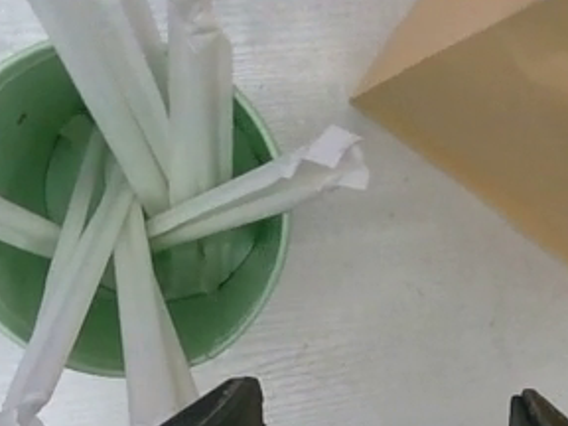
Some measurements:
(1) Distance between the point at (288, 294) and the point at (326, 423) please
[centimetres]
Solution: 7.4 centimetres
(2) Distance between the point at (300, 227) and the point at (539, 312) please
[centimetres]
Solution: 14.2 centimetres
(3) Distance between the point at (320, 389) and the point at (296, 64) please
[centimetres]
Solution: 16.9 centimetres
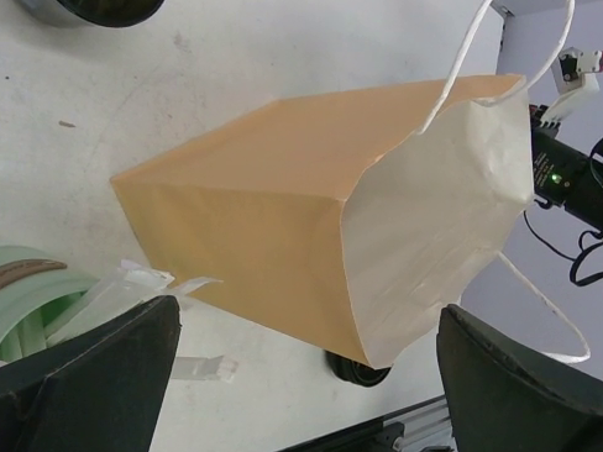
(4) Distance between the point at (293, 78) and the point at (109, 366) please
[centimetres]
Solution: 49.0 centimetres
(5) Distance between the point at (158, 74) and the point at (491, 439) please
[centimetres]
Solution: 42.5 centimetres
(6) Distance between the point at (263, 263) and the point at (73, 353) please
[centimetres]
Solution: 20.4 centimetres
